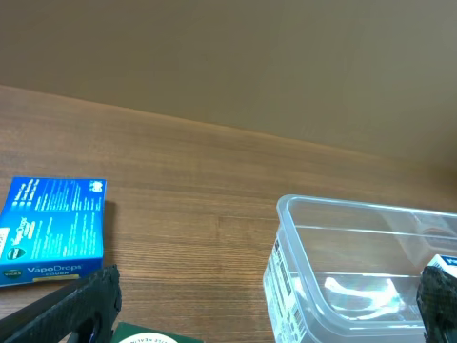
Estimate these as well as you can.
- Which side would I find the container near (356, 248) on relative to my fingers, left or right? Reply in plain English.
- To center on the container near (356, 248), the arm must translate right.
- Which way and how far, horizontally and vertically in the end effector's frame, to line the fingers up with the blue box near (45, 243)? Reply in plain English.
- The sideways and vertical offset from the gripper's axis to the blue box near (45, 243) is 18.2 cm left and 8.8 cm down.
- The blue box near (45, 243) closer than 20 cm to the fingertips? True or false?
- False.
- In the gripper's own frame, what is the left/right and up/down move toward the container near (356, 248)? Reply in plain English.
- The in-plane displacement from the gripper axis to the container near (356, 248) amounts to 9.4 cm right and 15.0 cm down.
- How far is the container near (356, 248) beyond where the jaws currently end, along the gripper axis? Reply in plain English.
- The gripper's remaining advance to be level with the container near (356, 248) is 19.4 cm.
